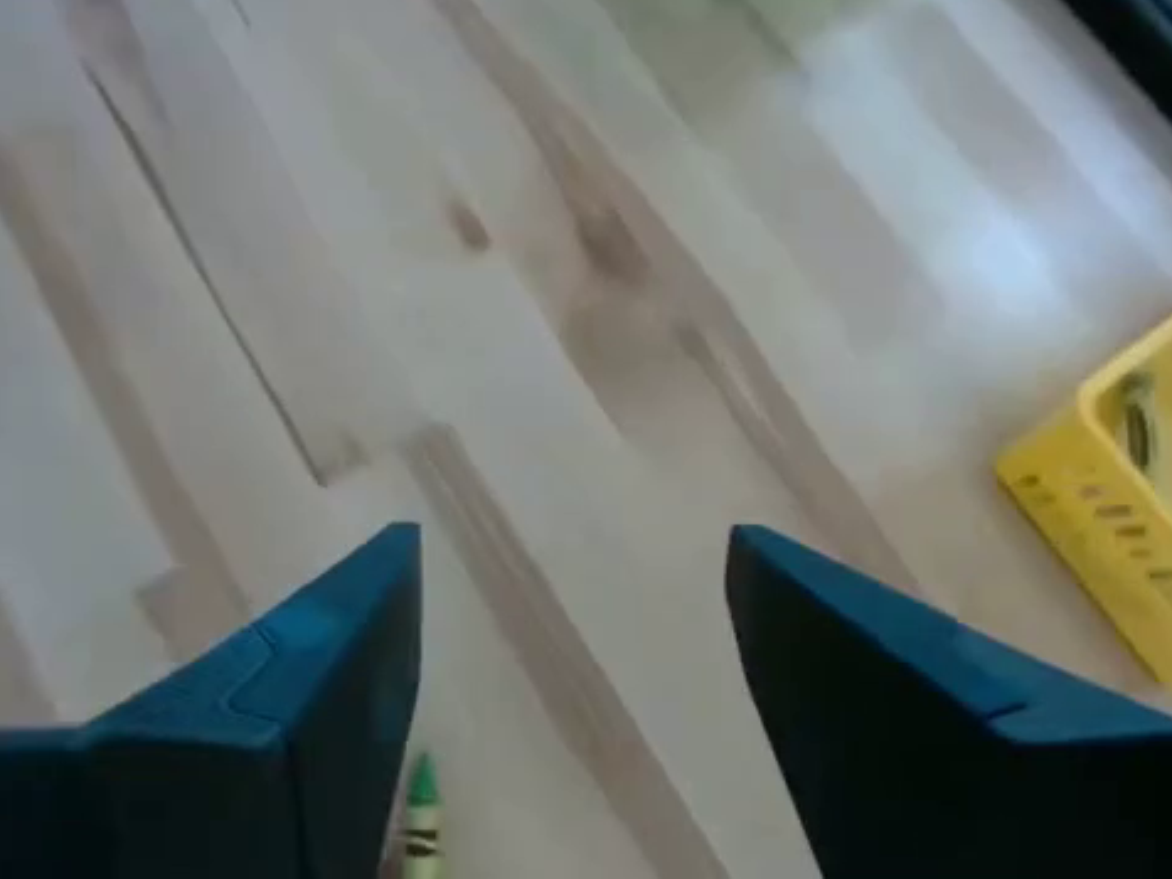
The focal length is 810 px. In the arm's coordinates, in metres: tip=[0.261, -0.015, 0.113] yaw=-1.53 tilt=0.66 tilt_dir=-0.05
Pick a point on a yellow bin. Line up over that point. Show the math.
Yellow bin: at (1128, 523)
Where the gripper would land: (526, 628)
Offset right in the image ~ 0.164 m
Offset up in the image ~ 0.026 m
Image right, in the arm's axes = (cos(yaw), sin(yaw)) = (cos(-1.53), sin(-1.53)) = (0.041, -0.999)
Image up, in the arm's axes = (-sin(yaw), cos(yaw)) = (0.999, 0.041)
Move = offset right * image right + offset up * image up = 0.164 * (0.041, -0.999) + 0.026 * (0.999, 0.041) = (0.033, -0.163) m
Goal = tip + move = (0.261, -0.015) + (0.033, -0.163) = (0.294, -0.178) m
Distance to move = sqrt(0.033**2 + (-0.163)**2) = 0.166 m
Lined up to begin with (within 0.02 m)? 0.166 >= 0.02, so no
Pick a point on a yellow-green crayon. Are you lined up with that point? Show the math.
Yellow-green crayon: at (422, 803)
Where the gripper would land: (526, 628)
Offset right in the image ~ -0.027 m
Offset up in the image ~ -0.046 m
Image right, in the arm's axes = (cos(yaw), sin(yaw)) = (cos(-1.53), sin(-1.53)) = (0.041, -0.999)
Image up, in the arm's axes = (-sin(yaw), cos(yaw)) = (0.999, 0.041)
Move = offset right * image right + offset up * image up = -0.027 * (0.041, -0.999) + (-0.046) * (0.999, 0.041) = (-0.047, 0.025) m
Goal = tip + move = (0.261, -0.015) + (-0.047, 0.025) = (0.214, 0.010) m
Distance to move = sqrt((-0.047)**2 + 0.025**2) = 0.053 m
Lined up (within 0.02 m)? 0.053 >= 0.02, so no
